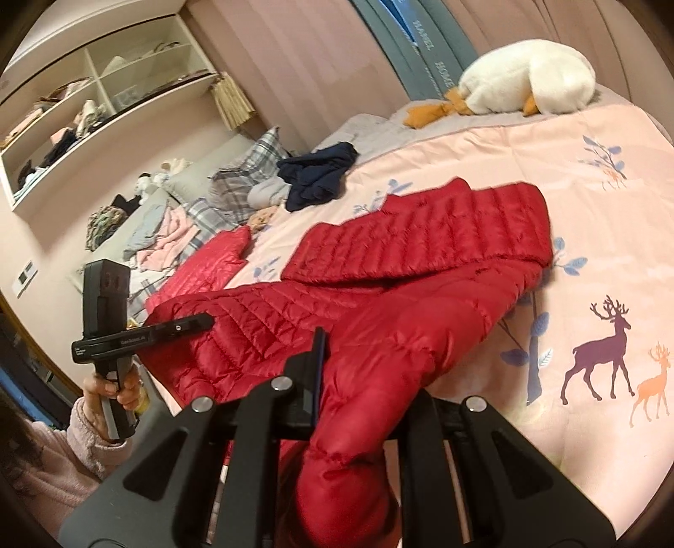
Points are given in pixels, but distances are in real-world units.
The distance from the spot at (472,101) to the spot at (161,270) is 127.9 cm.
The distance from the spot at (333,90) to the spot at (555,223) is 147.7 cm.
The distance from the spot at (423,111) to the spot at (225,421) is 109.6 cm.
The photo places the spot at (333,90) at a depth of 130.0 cm.
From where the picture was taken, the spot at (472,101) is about 59.6 cm away.
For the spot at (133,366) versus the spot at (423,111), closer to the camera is the spot at (133,366).
